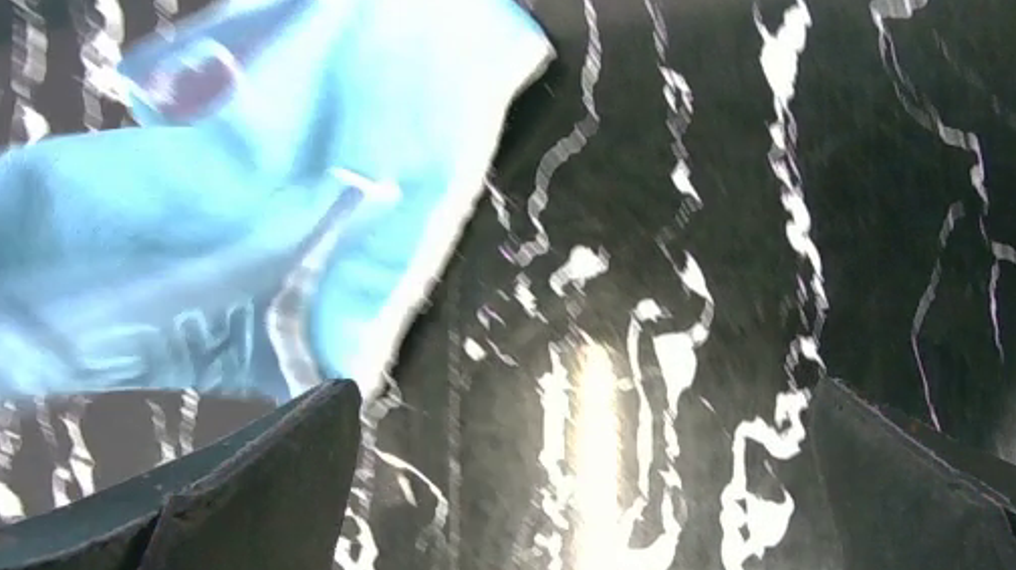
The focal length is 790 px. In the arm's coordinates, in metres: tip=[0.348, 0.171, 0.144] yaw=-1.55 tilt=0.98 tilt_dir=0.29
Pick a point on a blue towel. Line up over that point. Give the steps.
Blue towel: pixel (250, 240)
Where the gripper would land: (732, 373)
Gap right in the image ≈ -0.197 m
Gap up in the image ≈ 0.055 m
Image right, in the arm's axes = (cos(yaw), sin(yaw)) = (cos(-1.55), sin(-1.55)) = (0.021, -1.000)
Image up, in the arm's axes = (-sin(yaw), cos(yaw)) = (1.000, 0.021)
Move = gap right · image right + gap up · image up = -0.197 · (0.021, -1.000) + 0.055 · (1.000, 0.021) = (0.051, 0.198) m
New position = tip + move = (0.348, 0.171) + (0.051, 0.198) = (0.399, 0.369) m
Distance to move = √(0.051² + 0.198²) = 0.204 m
Lined up to begin with (within 0.02 m)? 0.204 ≥ 0.02, so no
